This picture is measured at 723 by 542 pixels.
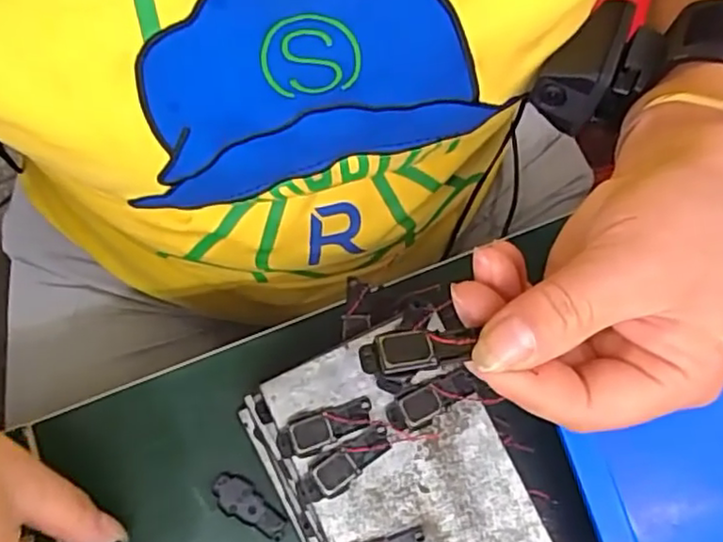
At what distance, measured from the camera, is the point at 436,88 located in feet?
0.866

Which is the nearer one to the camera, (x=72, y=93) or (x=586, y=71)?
(x=72, y=93)

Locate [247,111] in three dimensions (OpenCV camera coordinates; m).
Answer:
(-0.045, -0.063, 0.261)

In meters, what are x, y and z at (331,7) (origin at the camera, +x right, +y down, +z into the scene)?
(-0.011, -0.096, 0.242)

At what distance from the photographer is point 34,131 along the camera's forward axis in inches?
10.01

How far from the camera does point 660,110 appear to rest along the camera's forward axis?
0.254 m

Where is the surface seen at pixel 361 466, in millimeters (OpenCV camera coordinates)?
(0, 77, 263)

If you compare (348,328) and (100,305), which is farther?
(100,305)

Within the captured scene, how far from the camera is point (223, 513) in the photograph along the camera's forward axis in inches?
12.12

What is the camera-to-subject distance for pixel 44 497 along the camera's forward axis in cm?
26.6

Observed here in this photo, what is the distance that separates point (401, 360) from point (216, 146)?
0.420 ft

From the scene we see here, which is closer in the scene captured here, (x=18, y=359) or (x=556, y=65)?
(x=556, y=65)

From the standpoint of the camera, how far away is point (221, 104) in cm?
25.8

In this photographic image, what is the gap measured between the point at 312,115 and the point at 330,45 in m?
0.030

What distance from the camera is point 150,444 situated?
31.3 centimetres

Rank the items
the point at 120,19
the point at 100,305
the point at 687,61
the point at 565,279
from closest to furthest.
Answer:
the point at 565,279 < the point at 120,19 < the point at 687,61 < the point at 100,305

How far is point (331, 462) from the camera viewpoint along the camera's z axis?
0.262 m

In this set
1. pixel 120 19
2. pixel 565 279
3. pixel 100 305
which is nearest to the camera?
pixel 565 279

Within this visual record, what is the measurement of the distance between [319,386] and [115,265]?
0.265 m

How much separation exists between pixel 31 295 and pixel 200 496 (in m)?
0.278

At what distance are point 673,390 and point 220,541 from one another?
0.212 metres

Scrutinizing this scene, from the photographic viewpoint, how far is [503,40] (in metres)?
0.257

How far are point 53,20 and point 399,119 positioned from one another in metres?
0.132
